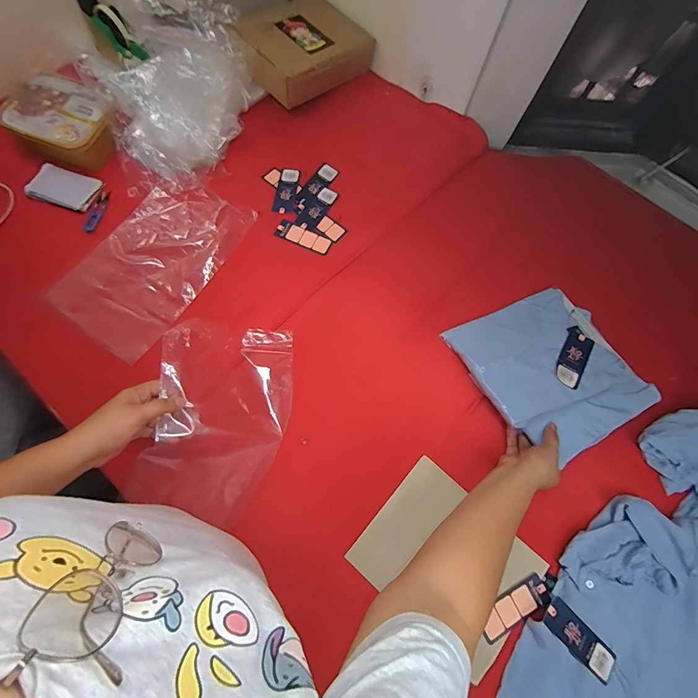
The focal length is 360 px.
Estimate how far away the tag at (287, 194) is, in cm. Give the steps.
Endpoints: (290, 169), (281, 214)
Physical size: about 10.1 cm
Size in the image = sqrt((290 - 281)^2 + (214 - 169)^2) = 46 px
Depth = focal length * physical size / size in the image = 360 * 10.1 / 46 = 79.0 cm
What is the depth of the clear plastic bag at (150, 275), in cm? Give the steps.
Endpoints: (89, 336), (224, 201)
Physical size: about 37.5 cm
Size in the image = sqrt((224 - 89)^2 + (336 - 201)^2) = 191 px
Depth = focal length * physical size / size in the image = 360 * 37.5 / 191 = 70.7 cm
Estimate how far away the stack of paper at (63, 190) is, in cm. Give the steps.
Endpoints: (31, 179), (94, 200)
Physical size: about 13.9 cm
Size in the image = sqrt((94 - 31)^2 + (200 - 179)^2) = 66 px
Depth = focal length * physical size / size in the image = 360 * 13.9 / 66 = 75.8 cm
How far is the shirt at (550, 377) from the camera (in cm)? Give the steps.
Endpoints: (501, 308), (606, 437)
Physical size: about 29.9 cm
Size in the image = sqrt((606 - 501)^2 + (437 - 308)^2) = 166 px
Depth = focal length * physical size / size in the image = 360 * 29.9 / 166 = 64.8 cm
